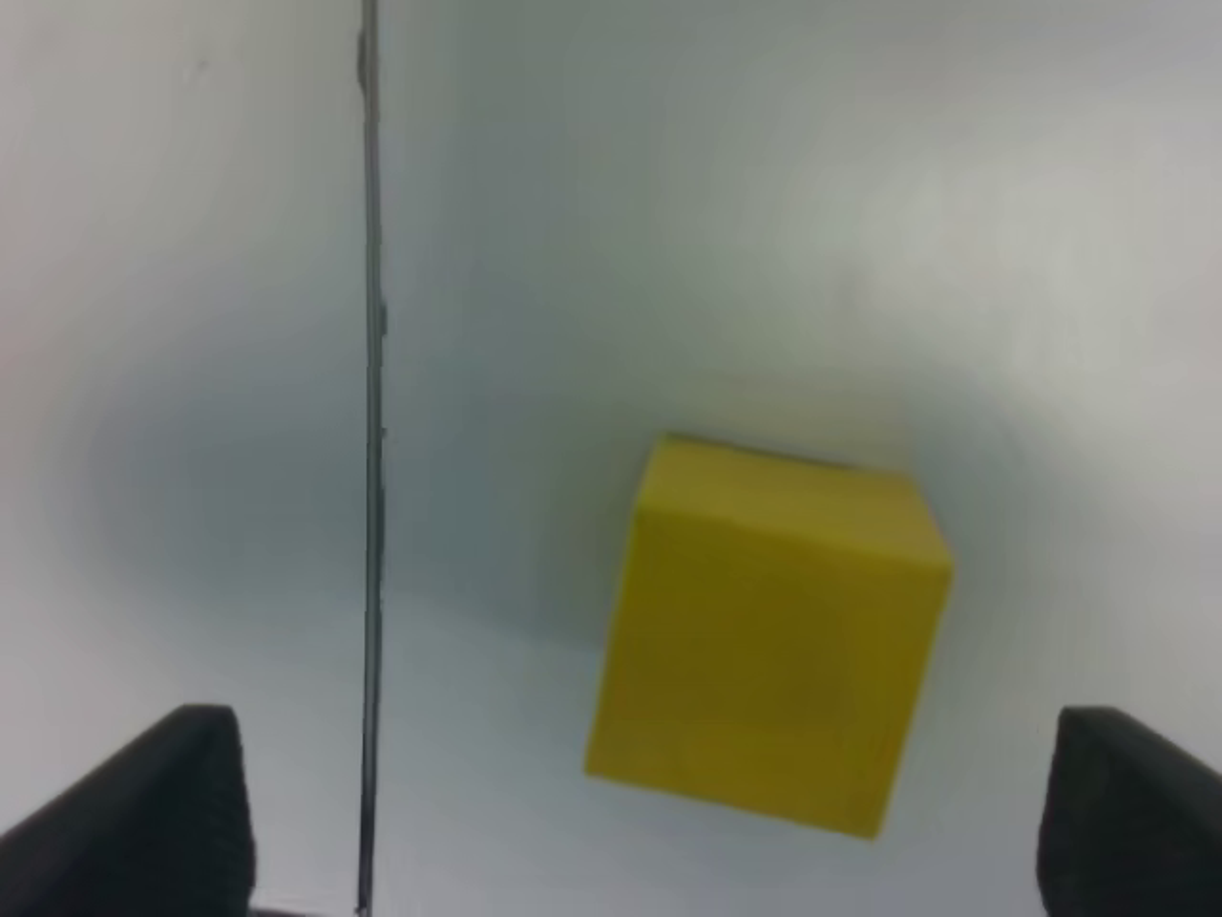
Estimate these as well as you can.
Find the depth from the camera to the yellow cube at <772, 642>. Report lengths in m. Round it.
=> 0.15 m
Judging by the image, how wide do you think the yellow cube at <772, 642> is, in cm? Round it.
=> 4 cm
